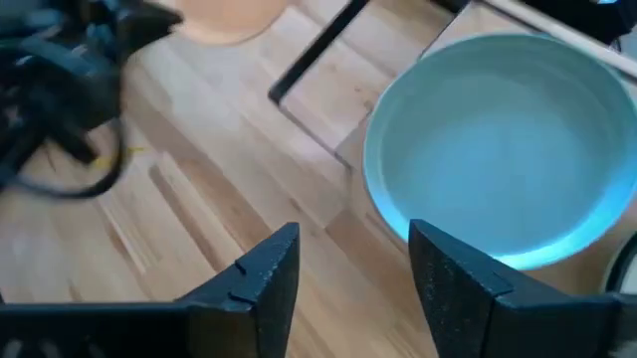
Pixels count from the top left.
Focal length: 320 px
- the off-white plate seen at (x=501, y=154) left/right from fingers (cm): 13.1 right
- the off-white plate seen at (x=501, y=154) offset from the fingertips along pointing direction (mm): 152
